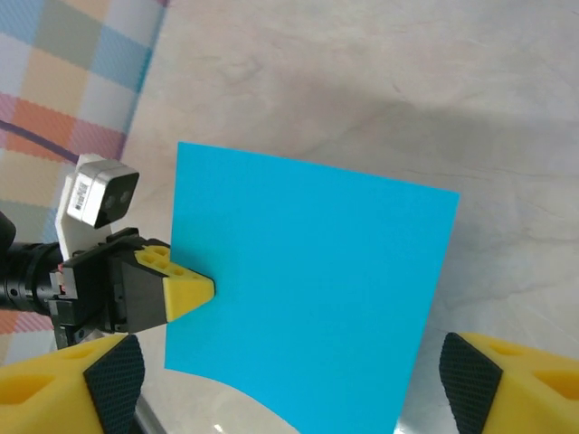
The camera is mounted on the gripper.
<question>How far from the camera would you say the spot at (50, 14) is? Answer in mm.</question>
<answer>Approx. 577 mm</answer>
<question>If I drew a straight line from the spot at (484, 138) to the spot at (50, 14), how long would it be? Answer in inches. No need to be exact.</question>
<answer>Approx. 27 in</answer>
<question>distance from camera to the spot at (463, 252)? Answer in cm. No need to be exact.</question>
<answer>Approx. 25 cm</answer>
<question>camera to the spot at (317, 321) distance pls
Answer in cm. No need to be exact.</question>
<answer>Approx. 24 cm</answer>
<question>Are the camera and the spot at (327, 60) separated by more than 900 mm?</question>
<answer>No</answer>
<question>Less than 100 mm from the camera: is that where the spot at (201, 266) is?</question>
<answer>No</answer>
